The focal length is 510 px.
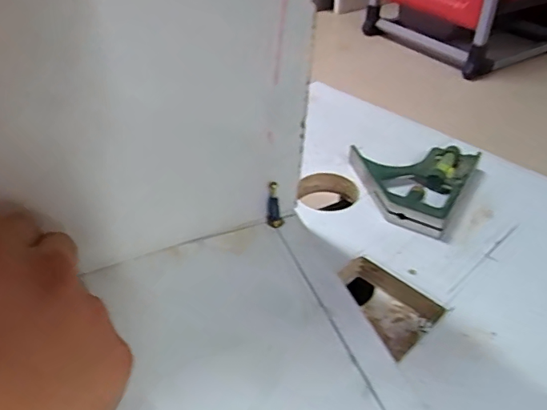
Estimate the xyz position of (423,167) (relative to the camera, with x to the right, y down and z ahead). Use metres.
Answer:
(0.117, -0.029, 0.396)

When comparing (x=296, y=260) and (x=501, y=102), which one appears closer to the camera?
(x=296, y=260)

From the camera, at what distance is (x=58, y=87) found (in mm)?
233

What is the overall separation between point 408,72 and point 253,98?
109.3cm

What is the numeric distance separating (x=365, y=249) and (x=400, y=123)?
0.17 metres

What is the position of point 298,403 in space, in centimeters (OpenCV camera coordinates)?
(1.2, 9.3, 23.9)

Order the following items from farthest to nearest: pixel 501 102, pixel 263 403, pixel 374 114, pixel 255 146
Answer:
pixel 501 102 > pixel 374 114 > pixel 255 146 > pixel 263 403

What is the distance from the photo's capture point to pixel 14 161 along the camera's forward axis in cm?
24.3

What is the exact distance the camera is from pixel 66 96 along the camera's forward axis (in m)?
0.24

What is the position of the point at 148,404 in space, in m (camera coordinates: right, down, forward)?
(-0.058, 0.092, 0.235)

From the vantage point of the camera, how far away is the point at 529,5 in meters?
1.22

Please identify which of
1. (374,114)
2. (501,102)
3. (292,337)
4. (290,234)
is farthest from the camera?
(501,102)

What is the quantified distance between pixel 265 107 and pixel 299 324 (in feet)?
0.39

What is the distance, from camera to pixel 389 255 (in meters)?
0.34

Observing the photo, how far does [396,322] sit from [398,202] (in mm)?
88

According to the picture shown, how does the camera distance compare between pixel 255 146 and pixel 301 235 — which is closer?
pixel 255 146

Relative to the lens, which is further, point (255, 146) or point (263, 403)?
point (255, 146)

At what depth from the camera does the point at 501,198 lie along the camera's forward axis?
0.39 metres

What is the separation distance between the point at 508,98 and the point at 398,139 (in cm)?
77.7

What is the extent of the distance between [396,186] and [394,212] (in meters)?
0.05

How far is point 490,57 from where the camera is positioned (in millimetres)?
1142

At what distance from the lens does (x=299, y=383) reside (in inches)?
9.70

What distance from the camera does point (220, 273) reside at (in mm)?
301
